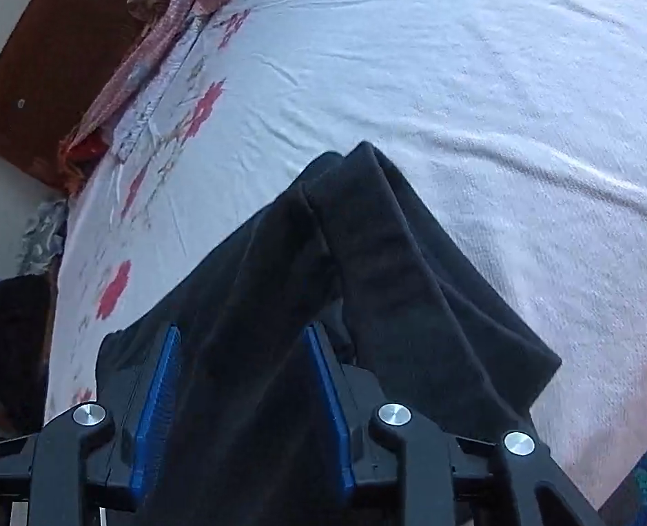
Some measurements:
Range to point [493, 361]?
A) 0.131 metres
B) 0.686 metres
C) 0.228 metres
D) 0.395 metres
A
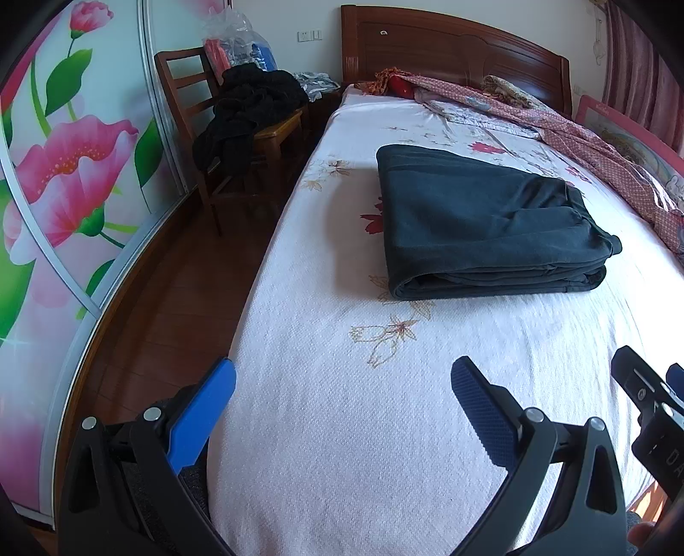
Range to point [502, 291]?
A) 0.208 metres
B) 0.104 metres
A
